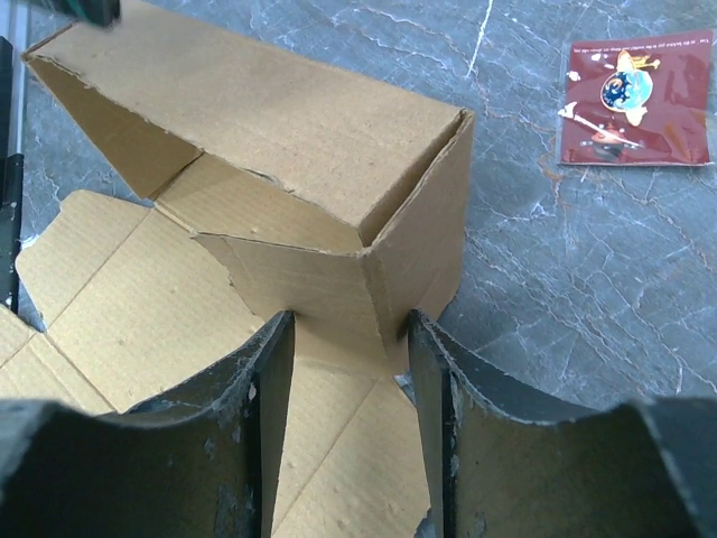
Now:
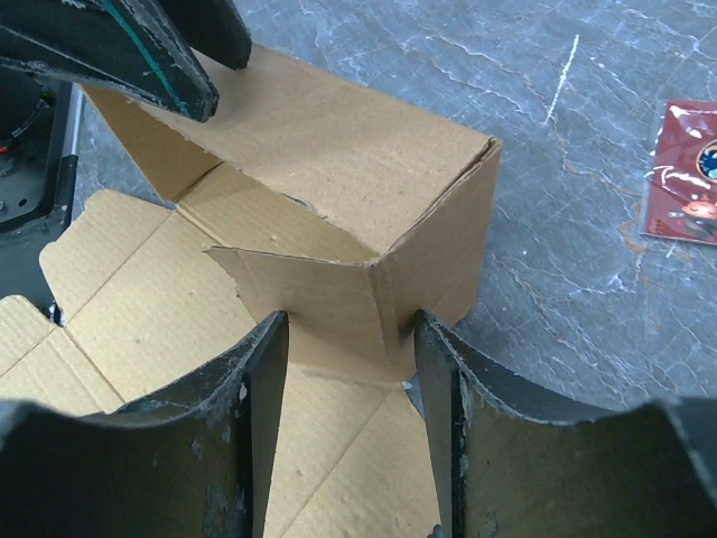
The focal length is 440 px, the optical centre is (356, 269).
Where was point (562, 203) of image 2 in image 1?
[487, 145]
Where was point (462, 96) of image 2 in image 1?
[390, 60]
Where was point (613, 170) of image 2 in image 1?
[530, 111]
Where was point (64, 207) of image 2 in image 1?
[13, 204]
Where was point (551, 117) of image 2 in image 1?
[473, 70]
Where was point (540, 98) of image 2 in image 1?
[462, 54]
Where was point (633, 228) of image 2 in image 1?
[550, 159]
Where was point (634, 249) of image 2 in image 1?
[552, 178]
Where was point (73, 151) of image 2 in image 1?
[18, 150]
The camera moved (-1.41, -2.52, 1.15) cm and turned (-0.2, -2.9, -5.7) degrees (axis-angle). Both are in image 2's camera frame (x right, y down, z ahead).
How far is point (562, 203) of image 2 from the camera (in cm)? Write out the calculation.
Match in image 1: (487, 145)
Lens distortion: small
Corrected for the turn = (487, 145) rotated by (0.2, 2.9, 5.7) degrees = (524, 156)
Parallax in y = 156 - 203 = -47 px
Pixels from centre = 156 - 269 = -113 px
Depth = (focal length * move down - pixels from centre * move ahead) / parallax = (440 * (-2.52) - (-113) * 1.15) / (-47) = (-1108.8 - (-129.95)) / (-47) = -978.85 / (-47) = 20.8 cm
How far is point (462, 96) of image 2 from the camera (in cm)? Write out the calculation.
Match in image 1: (390, 60)
Lens distortion: small
Corrected for the turn = (390, 60) rotated by (0.2, 2.9, 5.7) degrees = (433, 62)
Parallax in y = 62 - 96 = -34 px
Pixels from centre = 62 - 269 = -207 px
Depth = (focal length * move down - pixels from centre * move ahead) / parallax = (440 * (-2.52) - (-207) * 1.15) / (-34) = (-1108.8 - (-238.05)) / (-34) = -870.75 / (-34) = 25.6 cm
